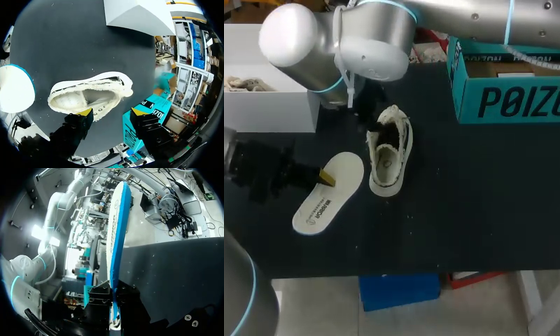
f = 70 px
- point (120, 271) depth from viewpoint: 0.38 m
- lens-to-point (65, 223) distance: 3.64 m
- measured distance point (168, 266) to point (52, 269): 4.83 m
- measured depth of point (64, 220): 3.38 m
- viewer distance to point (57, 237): 3.18 m
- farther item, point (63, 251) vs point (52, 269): point (63, 251)
